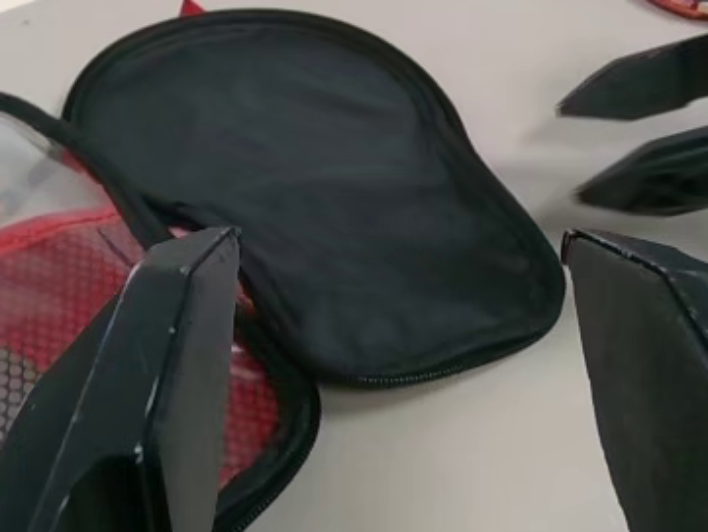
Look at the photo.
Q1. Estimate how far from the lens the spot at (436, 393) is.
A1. ~25.1 cm

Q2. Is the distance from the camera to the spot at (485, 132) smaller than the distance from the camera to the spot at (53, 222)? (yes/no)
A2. no

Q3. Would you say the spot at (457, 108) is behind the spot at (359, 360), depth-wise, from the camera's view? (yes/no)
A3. yes

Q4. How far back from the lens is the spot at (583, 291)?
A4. ~10.5 cm

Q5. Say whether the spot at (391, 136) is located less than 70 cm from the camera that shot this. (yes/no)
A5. yes

